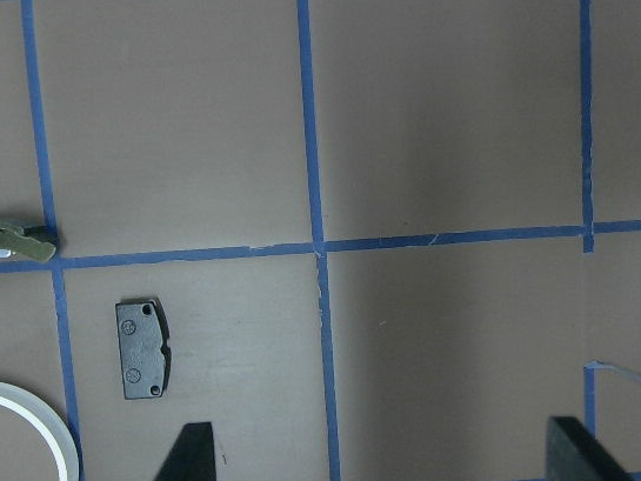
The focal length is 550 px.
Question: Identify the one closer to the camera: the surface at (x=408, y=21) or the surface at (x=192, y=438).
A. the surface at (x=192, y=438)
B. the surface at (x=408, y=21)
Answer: A

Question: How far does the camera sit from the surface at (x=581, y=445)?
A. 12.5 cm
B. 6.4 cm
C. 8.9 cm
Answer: A

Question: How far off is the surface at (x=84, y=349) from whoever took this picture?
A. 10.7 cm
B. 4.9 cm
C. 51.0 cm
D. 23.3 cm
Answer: C

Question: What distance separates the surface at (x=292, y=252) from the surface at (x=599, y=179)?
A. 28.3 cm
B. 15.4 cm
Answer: A

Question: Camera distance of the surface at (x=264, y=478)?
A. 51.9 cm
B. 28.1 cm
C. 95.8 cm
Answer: A

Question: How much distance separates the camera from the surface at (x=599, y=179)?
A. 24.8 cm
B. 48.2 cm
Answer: B

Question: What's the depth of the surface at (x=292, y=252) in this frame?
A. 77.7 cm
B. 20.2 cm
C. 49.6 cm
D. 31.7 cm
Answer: C

